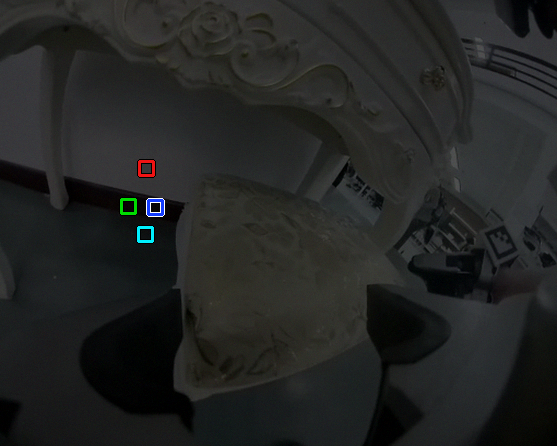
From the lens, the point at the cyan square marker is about 55.9 centimetres away.
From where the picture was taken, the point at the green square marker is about 55.1 centimetres away.
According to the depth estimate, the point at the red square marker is 48.7 centimetres from the camera.
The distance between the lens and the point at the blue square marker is 60.5 centimetres.
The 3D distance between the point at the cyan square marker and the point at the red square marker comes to 26.0 centimetres.
